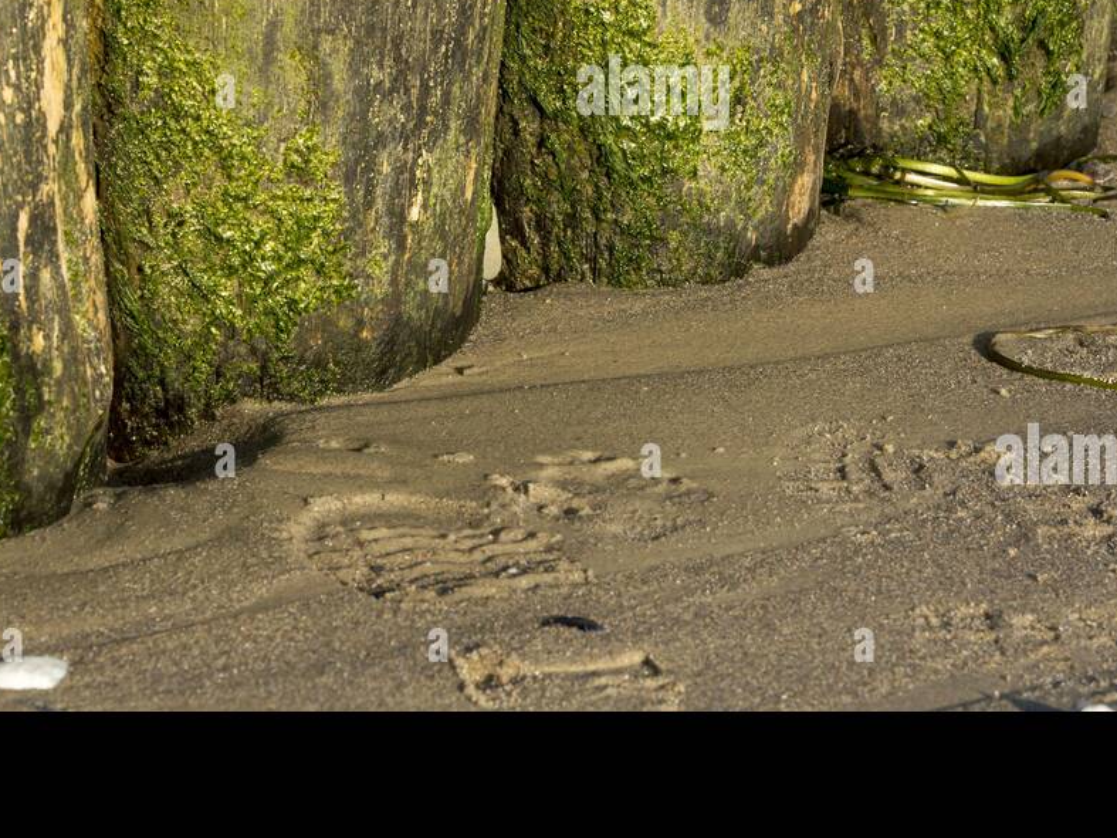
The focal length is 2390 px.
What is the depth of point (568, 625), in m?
3.365
